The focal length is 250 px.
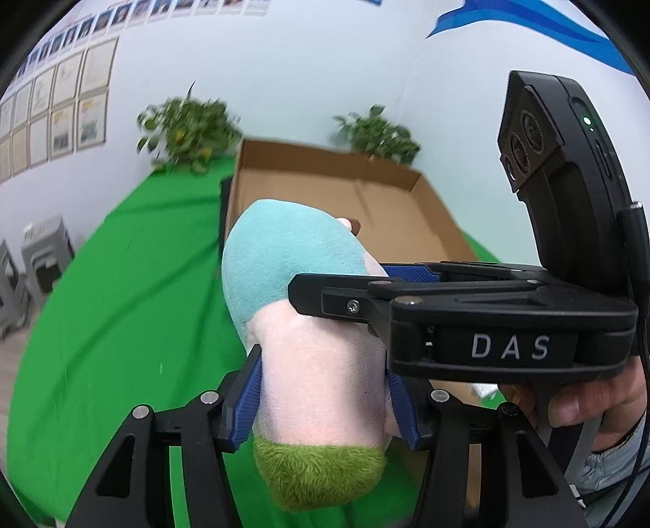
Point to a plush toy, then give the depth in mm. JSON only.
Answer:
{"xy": [293, 260], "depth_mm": 138}

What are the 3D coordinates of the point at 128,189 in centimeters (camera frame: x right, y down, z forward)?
(-127.8, -57.7, 114.9)

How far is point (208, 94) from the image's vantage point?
3.259ft

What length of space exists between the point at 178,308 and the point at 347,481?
1.051 ft

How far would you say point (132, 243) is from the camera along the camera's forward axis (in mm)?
393

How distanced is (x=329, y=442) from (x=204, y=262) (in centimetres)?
39.9

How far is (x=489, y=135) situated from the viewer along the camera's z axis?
2.396 ft

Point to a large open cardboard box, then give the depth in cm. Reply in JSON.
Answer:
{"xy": [365, 202], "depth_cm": 57.2}

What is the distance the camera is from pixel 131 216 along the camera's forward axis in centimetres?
48.3

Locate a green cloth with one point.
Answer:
(101, 305)

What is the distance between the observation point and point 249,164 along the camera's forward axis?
0.530 metres

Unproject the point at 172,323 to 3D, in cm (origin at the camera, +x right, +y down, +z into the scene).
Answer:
(-20.8, 6.0, 28.8)

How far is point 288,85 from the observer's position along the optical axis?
3.548ft

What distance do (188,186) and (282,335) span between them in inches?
33.18

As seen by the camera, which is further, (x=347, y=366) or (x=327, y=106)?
(x=327, y=106)

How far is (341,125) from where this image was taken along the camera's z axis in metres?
1.315

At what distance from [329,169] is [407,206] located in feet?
0.746

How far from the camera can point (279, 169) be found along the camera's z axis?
561 millimetres

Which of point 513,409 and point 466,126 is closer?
point 513,409

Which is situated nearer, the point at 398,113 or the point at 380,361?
the point at 380,361
